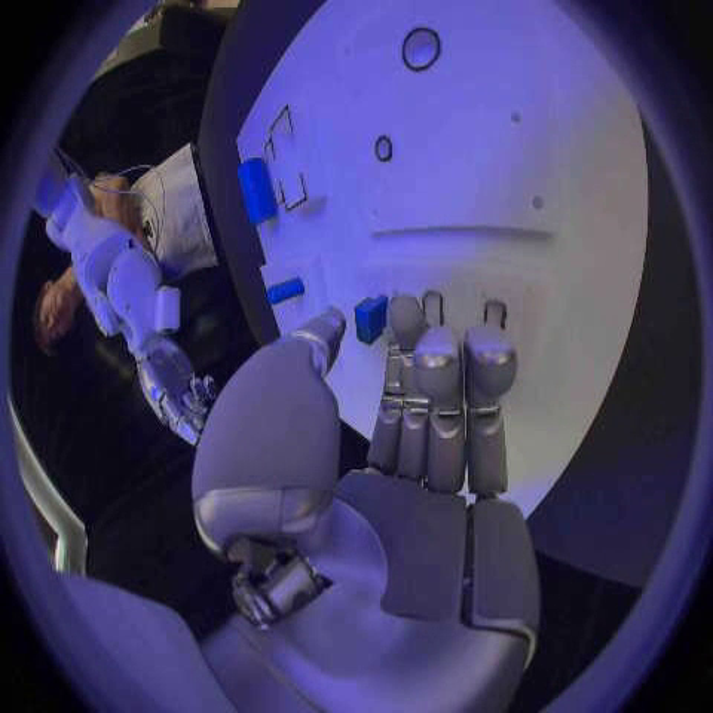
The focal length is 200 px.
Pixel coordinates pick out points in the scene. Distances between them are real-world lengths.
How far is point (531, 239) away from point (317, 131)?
0.153 metres

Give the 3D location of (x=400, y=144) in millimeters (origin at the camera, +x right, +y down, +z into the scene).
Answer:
(21, -89, 83)

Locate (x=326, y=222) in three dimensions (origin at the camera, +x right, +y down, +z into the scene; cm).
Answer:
(-2.8, -9.0, 15.4)

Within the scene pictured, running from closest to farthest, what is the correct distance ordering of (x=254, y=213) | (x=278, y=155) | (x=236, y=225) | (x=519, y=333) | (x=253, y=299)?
(x=519, y=333) < (x=278, y=155) < (x=254, y=213) < (x=236, y=225) < (x=253, y=299)

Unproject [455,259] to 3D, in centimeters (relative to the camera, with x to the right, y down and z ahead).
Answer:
(5.1, -4.1, 9.6)

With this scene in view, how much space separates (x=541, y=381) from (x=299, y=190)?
0.194m

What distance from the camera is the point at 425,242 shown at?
0.105m

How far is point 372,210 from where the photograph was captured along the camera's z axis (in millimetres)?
114

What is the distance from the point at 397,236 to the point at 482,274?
5.4 cm

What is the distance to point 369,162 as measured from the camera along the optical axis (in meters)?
0.101

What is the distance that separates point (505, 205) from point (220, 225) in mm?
552

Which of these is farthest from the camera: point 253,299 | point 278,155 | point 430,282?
point 253,299

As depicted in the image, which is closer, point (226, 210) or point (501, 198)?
point (501, 198)

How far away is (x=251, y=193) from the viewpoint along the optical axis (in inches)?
6.73

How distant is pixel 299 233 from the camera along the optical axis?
186 millimetres

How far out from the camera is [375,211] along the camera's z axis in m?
0.113

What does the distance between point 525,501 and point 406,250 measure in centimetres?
19.4

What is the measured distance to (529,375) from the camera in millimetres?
89

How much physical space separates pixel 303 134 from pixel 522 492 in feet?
0.952

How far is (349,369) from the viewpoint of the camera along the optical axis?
0.228m

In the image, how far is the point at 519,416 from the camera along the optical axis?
0.354 ft

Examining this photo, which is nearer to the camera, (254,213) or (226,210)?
(254,213)
